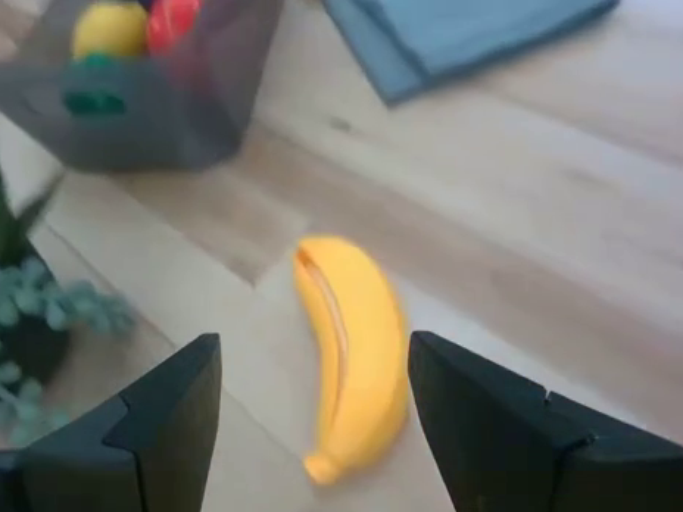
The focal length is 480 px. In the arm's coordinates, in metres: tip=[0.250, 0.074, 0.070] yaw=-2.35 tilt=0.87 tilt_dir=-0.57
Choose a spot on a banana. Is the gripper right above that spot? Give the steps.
Banana: pixel (349, 299)
Going straight down, the gripper lands at: (346, 405)
Gap right in the picture ≈ 0.004 m
Gap up in the picture ≈ 0.040 m
Picture right, in the arm's axes = (cos(yaw), sin(yaw)) = (cos(-2.35), sin(-2.35)) = (-0.703, -0.711)
Picture up, in the arm's axes = (-sin(yaw), cos(yaw)) = (0.711, -0.703)
Move = gap right × picture right + gap up × picture up = 0.004 × (-0.703, -0.711) + 0.040 × (0.711, -0.703) = (0.026, -0.031) m
Goal = tip + move = (0.250, 0.074) + (0.026, -0.031) = (0.276, 0.043) m
Length of the move = √(0.026² + (-0.031)²) = 0.040 m
Lined up (within 0.02 m)? 0.040 ≥ 0.02, so no
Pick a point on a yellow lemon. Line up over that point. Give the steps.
Yellow lemon: pixel (111, 24)
Going straight down, the gripper lands at: (346, 405)
Gap right in the picture ≈ -0.129 m
Gap up in the picture ≈ 0.238 m
Picture right, in the arm's axes = (cos(yaw), sin(yaw)) = (cos(-2.35), sin(-2.35)) = (-0.703, -0.711)
Picture up, in the arm's axes = (-sin(yaw), cos(yaw)) = (0.711, -0.703)
Move = gap right × picture right + gap up × picture up = -0.129 × (-0.703, -0.711) + 0.238 × (0.711, -0.703) = (0.260, -0.076) m
Goal = tip + move = (0.250, 0.074) + (0.260, -0.076) = (0.510, -0.002) m
Length of the move = √(0.260² + (-0.076)²) = 0.271 m
Lined up before moving (within 0.02 m)? 0.271 ≥ 0.02, so no
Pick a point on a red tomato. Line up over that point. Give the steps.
Red tomato: pixel (159, 36)
Going straight down, the gripper lands at: (346, 405)
Gap right in the picture ≈ -0.087 m
Gap up in the picture ≈ 0.201 m
Picture right, in the arm's axes = (cos(yaw), sin(yaw)) = (cos(-2.35), sin(-2.35)) = (-0.703, -0.711)
Picture up, in the arm's axes = (-sin(yaw), cos(yaw)) = (0.711, -0.703)
Move = gap right × picture right + gap up × picture up = -0.087 × (-0.703, -0.711) + 0.201 × (0.711, -0.703) = (0.204, -0.079) m
Goal = tip + move = (0.250, 0.074) + (0.204, -0.079) = (0.454, -0.005) m
Length of the move = √(0.204² + (-0.079)²) = 0.219 m
Lined up before moving (within 0.02 m)? 0.219 ≥ 0.02, so no
